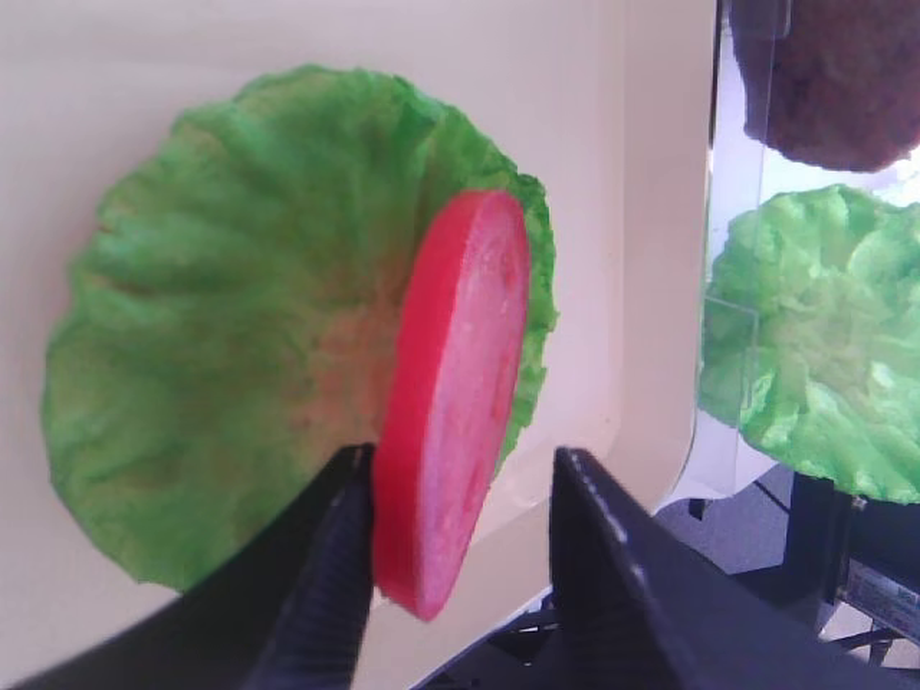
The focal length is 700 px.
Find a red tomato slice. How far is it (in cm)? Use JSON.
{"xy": [452, 430], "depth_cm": 10.8}
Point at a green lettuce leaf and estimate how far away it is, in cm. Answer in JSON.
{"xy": [216, 374], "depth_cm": 13.8}
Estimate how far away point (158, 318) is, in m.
0.13
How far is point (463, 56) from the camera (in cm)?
17.1
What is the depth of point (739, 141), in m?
0.22
